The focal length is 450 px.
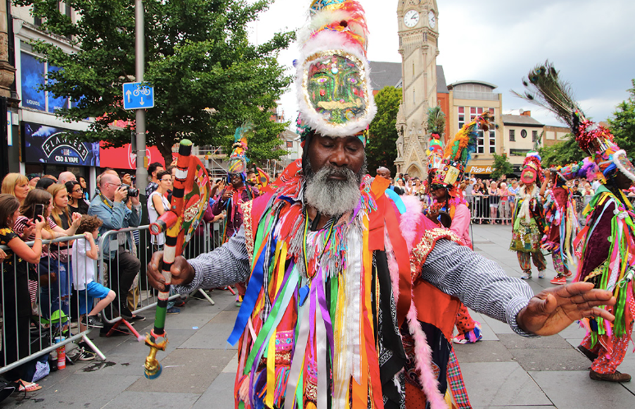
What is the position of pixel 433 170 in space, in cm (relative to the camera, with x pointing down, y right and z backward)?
(-44, 153, -581)

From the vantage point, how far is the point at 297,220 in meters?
1.96

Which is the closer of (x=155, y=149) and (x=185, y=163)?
(x=185, y=163)

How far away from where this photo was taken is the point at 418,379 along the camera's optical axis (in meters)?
1.79

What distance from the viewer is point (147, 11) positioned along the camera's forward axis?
9595mm

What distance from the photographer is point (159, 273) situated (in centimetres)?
185

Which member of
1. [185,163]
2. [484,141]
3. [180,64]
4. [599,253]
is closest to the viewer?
[185,163]

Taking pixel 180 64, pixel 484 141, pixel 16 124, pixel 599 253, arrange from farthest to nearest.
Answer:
1. pixel 484 141
2. pixel 16 124
3. pixel 180 64
4. pixel 599 253

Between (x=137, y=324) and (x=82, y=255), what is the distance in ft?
4.63

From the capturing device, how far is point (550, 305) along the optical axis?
1.31 metres

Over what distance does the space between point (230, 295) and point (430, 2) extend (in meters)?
58.8

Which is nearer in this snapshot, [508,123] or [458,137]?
[458,137]

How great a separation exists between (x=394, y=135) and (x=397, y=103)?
4.53 meters

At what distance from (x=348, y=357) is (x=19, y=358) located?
3.68m

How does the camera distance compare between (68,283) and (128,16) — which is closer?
(68,283)

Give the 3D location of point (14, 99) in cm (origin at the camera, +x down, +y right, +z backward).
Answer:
(-325, -934, -1416)

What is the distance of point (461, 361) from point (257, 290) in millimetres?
3145

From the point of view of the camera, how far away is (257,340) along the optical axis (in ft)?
5.83

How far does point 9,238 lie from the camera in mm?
3991

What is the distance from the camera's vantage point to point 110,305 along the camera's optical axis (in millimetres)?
5425

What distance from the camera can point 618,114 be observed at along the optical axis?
21764mm

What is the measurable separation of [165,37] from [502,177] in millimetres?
19135

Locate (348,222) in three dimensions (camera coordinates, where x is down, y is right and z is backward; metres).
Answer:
(0.08, 0.13, -1.86)
